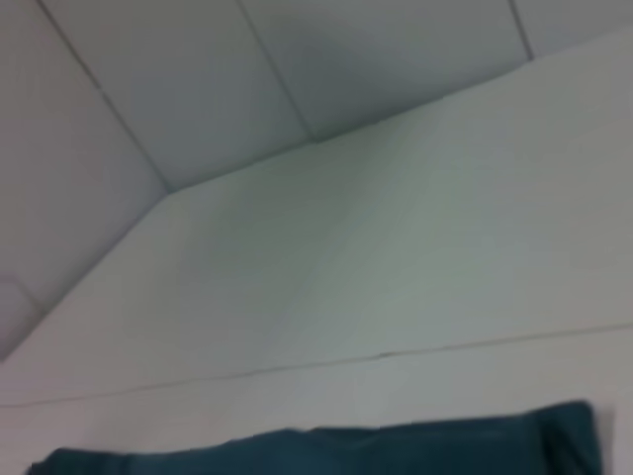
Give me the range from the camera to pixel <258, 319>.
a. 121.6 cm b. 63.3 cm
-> b. 63.3 cm
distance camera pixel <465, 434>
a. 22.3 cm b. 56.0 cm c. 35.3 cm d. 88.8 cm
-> c. 35.3 cm
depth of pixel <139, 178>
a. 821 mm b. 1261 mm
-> b. 1261 mm
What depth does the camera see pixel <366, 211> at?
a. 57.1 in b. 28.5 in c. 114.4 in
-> b. 28.5 in
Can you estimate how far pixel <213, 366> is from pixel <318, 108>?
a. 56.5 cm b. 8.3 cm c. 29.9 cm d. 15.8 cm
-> a. 56.5 cm
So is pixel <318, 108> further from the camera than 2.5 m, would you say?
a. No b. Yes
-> a. No
